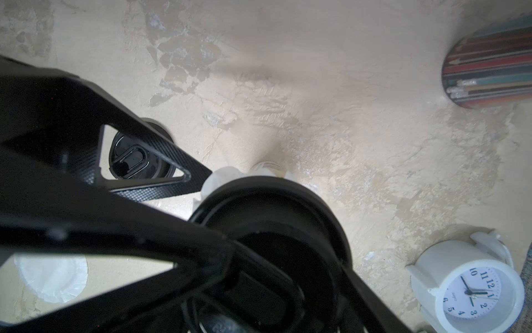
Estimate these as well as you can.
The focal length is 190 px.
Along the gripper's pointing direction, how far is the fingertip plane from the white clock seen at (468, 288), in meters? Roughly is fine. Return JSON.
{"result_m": 0.09}
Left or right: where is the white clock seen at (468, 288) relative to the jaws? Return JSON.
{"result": "right"}
